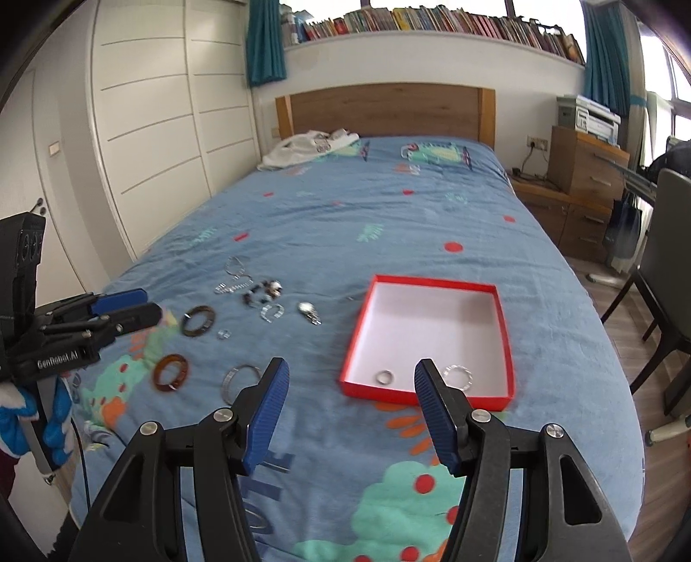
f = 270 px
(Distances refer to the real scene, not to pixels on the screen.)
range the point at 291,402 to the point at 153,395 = 25.0 cm
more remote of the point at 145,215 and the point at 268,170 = the point at 268,170
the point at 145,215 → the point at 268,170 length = 76.5 cm
